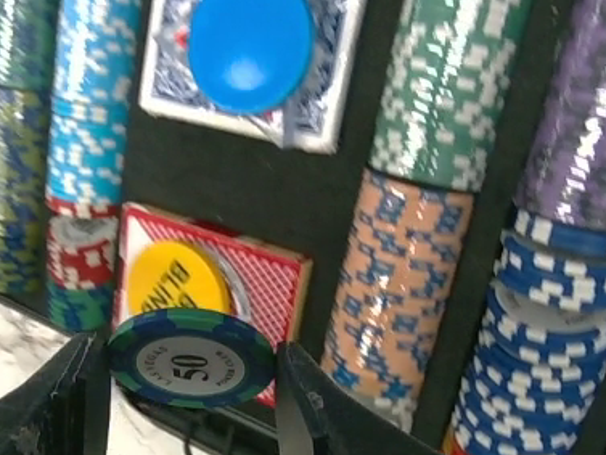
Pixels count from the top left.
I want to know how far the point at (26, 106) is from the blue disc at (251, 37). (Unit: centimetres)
approximately 13.7 cm
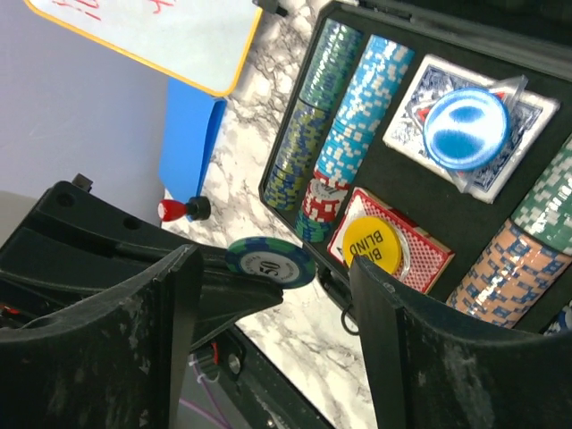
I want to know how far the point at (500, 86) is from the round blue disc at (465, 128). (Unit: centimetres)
approximately 2.8 cm
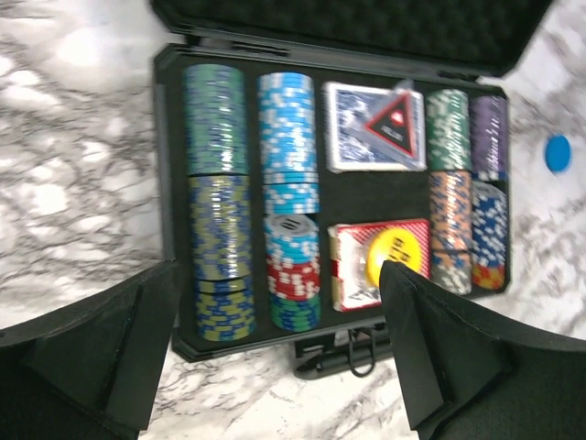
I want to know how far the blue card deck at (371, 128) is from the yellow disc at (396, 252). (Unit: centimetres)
approximately 9.6 cm
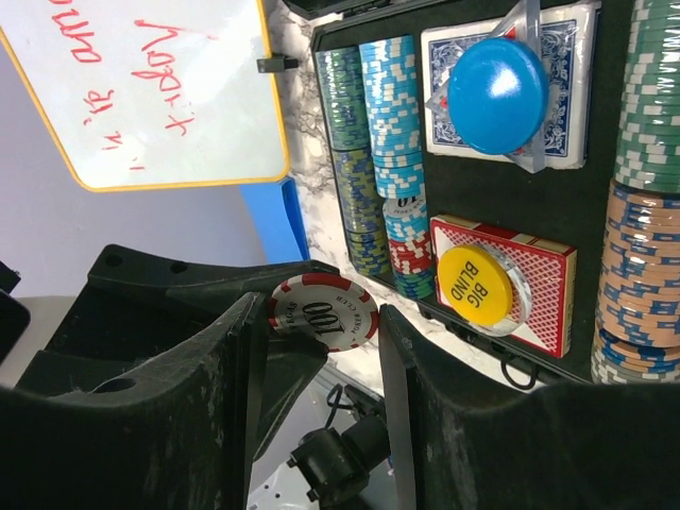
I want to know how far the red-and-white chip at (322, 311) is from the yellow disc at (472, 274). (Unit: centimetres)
approximately 12.4 cm
